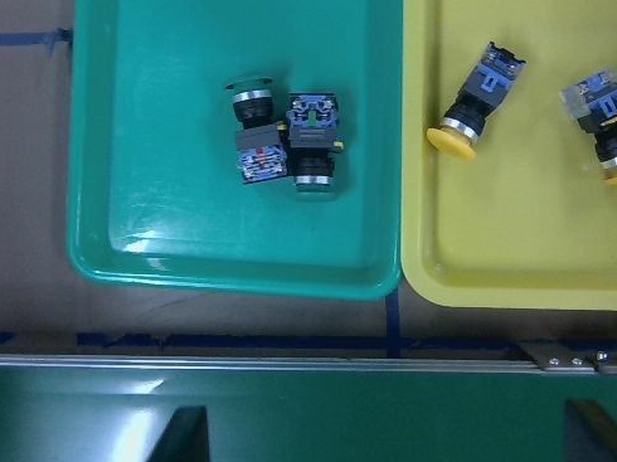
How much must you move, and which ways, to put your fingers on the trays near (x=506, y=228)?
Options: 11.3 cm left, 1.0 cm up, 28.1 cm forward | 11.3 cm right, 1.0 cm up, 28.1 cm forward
11.3 cm right, 1.0 cm up, 28.1 cm forward
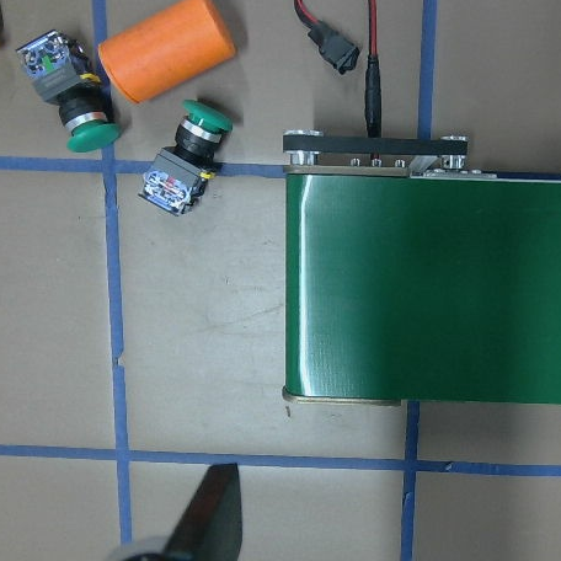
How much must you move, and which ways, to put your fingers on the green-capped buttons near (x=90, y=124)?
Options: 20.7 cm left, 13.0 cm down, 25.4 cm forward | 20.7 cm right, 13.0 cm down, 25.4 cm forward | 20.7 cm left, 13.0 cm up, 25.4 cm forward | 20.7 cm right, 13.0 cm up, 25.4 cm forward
20.7 cm left, 13.0 cm up, 25.4 cm forward
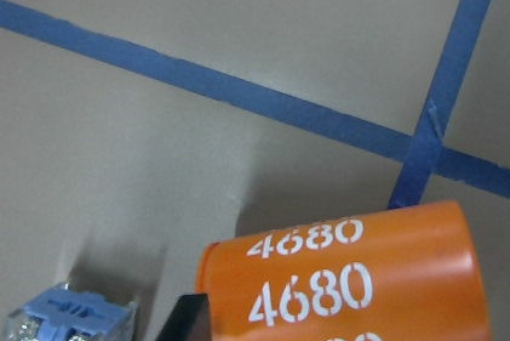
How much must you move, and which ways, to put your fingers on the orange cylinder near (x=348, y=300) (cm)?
0.8 cm left, 0.5 cm up, 0.8 cm back
